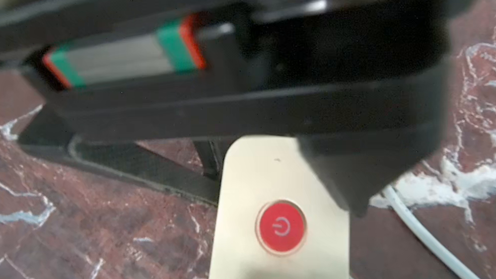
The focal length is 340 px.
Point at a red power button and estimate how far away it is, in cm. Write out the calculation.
Position in the image: (280, 220)
Edges: (257, 227), (305, 227)
Apparent size = 305 - 257 = 48 px
Real size: about 1.6 cm
Distance from the camera = focal length * real size / apparent size = 340 * 1.6 / 48 = 11.3 cm
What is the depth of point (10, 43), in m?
0.06
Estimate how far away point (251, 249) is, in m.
0.11
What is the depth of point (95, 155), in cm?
8.4
